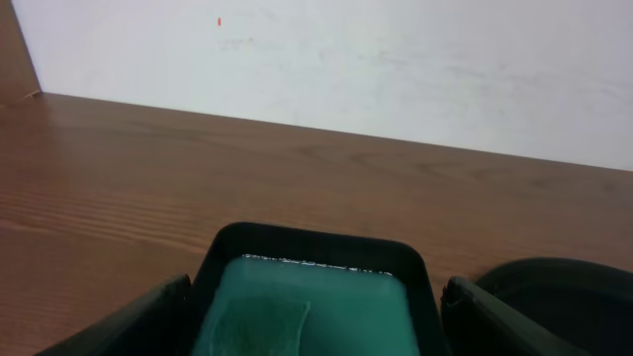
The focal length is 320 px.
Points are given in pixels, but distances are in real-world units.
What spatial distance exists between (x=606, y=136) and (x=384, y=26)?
0.462 metres

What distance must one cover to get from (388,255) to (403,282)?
0.030 metres

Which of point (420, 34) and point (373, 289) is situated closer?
point (373, 289)

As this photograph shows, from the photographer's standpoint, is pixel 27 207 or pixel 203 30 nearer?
pixel 27 207

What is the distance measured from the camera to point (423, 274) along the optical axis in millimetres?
288

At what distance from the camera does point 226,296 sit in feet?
0.901

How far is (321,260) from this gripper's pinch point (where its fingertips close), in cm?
23.0

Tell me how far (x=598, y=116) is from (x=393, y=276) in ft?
1.750

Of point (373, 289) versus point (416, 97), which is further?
point (416, 97)

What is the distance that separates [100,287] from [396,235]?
0.995 ft

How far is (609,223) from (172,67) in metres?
0.733

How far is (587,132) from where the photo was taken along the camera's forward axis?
58.1cm

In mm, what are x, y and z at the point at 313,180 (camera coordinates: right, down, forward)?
(-9, 2, 457)

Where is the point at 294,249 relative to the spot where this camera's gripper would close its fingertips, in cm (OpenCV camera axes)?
(-2.4, 3.6, 22.3)

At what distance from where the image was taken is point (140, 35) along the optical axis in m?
0.539

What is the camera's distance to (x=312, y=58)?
1.785ft

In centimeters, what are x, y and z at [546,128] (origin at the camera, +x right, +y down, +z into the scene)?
(41.5, -9.3, 58.2)

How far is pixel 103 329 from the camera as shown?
0.061 meters

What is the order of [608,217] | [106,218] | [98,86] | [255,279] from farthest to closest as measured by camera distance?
[98,86], [608,217], [106,218], [255,279]

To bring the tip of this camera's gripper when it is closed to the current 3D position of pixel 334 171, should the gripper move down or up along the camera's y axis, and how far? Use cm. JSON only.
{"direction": "up", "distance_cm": 4.5}

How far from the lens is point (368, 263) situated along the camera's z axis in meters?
0.318

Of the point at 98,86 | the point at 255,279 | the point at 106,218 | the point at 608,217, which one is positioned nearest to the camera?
the point at 255,279

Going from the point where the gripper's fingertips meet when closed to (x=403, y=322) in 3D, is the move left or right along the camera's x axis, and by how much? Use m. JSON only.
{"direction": "right", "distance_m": 0.073}

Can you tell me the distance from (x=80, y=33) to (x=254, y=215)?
0.470 m

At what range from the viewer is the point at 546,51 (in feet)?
1.698

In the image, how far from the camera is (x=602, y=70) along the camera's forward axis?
528 millimetres

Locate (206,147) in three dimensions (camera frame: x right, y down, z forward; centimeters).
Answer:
(-17.7, -4.8, 50.1)
